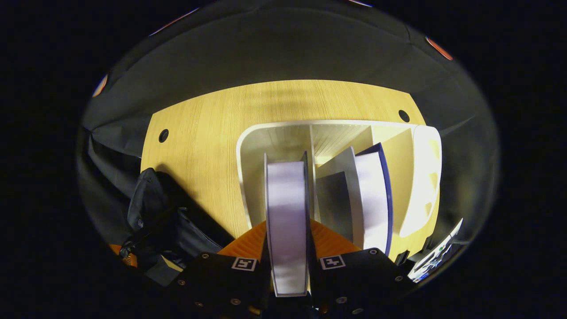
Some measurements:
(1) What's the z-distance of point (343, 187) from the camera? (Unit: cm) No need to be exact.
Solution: I'd estimate 14 centimetres.
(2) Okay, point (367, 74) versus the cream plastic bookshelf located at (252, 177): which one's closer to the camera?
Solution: The cream plastic bookshelf located at (252, 177) is closer to the camera.
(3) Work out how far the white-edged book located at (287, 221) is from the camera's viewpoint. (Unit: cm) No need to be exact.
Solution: The white-edged book located at (287, 221) sits about 11 centimetres away.
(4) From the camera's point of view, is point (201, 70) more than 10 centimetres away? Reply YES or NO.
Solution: YES
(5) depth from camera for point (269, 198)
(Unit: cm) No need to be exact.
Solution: The camera is 12 centimetres from point (269, 198).
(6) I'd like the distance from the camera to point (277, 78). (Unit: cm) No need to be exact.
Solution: I'd estimate 36 centimetres.
